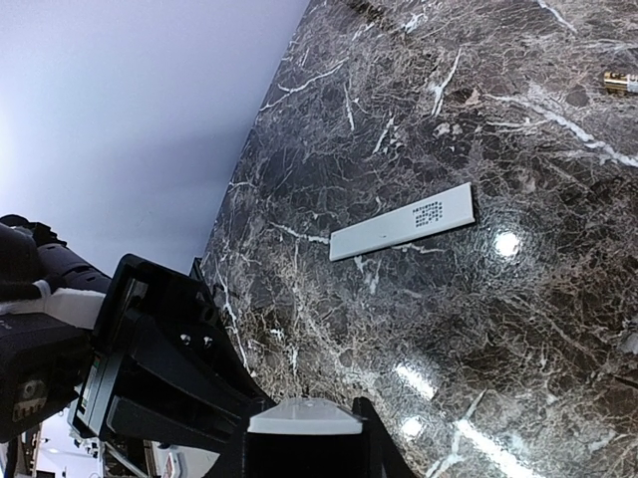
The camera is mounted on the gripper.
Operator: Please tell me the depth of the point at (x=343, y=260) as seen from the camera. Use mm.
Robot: 310 millimetres
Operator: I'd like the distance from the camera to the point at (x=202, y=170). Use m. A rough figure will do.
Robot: 0.68 metres
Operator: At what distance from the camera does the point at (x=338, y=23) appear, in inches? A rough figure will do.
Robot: 18 inches
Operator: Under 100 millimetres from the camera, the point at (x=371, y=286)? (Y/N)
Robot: N
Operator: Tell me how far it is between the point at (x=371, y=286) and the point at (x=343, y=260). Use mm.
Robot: 48 millimetres
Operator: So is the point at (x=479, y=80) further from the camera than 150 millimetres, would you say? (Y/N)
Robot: Y
